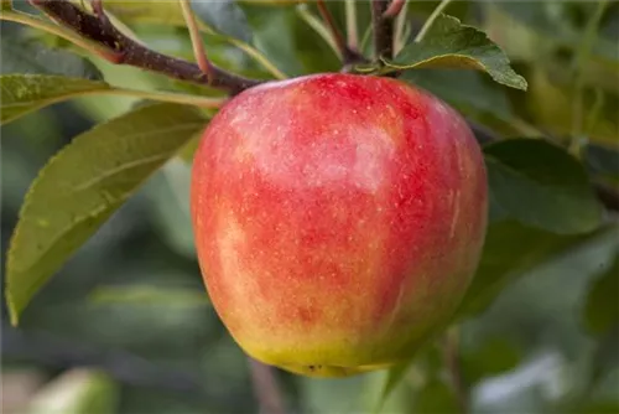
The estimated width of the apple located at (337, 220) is 3.0 inches.
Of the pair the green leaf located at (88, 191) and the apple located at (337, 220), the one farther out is the green leaf.
